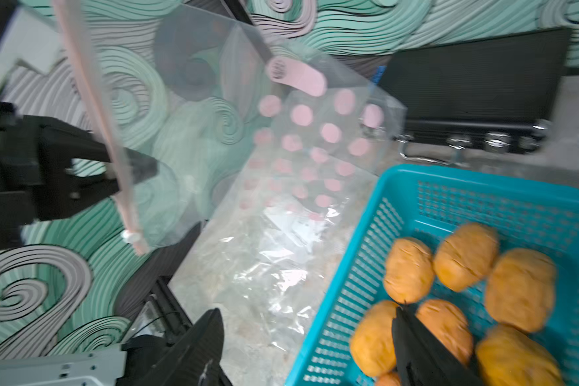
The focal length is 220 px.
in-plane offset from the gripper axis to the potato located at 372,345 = 7.9 cm right, then 19.9 cm down
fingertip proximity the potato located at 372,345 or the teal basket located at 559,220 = the potato
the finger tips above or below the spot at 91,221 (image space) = below
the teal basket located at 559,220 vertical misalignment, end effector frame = 4.4 cm down
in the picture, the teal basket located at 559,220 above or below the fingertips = above
